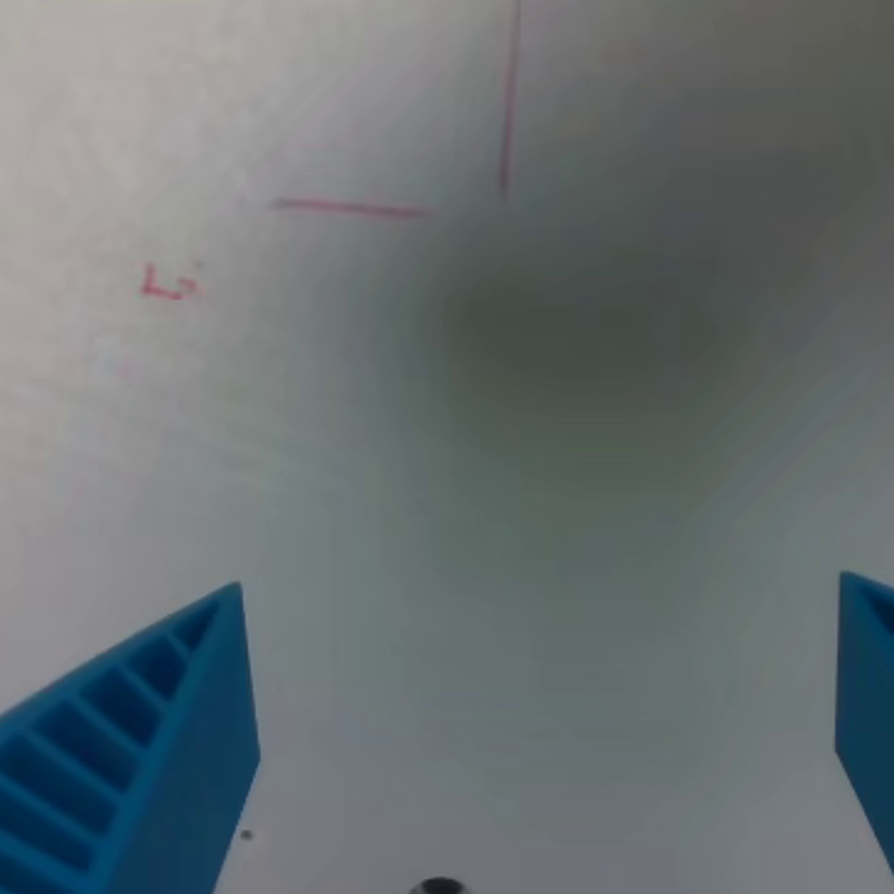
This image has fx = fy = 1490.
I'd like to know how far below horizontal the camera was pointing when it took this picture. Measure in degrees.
71°
